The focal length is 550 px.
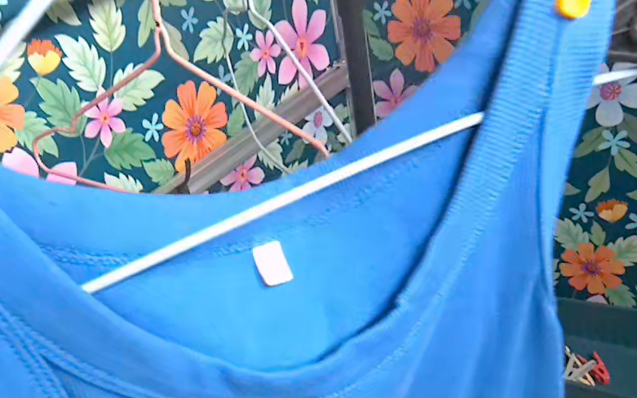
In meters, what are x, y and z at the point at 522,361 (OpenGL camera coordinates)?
(0.097, -0.076, -0.278)

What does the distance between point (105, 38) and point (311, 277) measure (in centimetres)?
54.7

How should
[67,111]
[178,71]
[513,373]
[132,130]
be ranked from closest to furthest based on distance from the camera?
[513,373], [67,111], [132,130], [178,71]

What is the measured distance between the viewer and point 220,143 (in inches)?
32.38

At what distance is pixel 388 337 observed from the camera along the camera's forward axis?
8.60 inches

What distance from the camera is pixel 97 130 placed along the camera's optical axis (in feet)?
2.147

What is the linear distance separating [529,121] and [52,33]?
0.547 m

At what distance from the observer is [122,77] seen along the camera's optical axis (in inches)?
26.60

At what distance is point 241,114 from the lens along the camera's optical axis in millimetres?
851

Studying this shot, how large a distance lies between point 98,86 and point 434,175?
53.5cm

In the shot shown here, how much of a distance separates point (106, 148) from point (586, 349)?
763 mm

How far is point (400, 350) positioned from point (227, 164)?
2.072ft

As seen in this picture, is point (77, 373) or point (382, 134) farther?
point (382, 134)

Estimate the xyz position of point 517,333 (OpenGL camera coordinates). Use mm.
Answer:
(90, -60, -269)

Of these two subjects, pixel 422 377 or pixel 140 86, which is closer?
pixel 422 377

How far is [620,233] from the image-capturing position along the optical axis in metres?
0.915

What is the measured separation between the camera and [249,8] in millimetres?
835

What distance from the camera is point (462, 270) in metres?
0.236

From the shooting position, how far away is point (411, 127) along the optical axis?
9.08 inches

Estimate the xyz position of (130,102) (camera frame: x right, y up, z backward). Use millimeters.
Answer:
(-242, 113, -689)

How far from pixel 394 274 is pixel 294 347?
50 millimetres

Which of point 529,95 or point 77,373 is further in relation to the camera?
point 529,95

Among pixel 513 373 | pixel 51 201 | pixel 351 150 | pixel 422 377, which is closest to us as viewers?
pixel 51 201
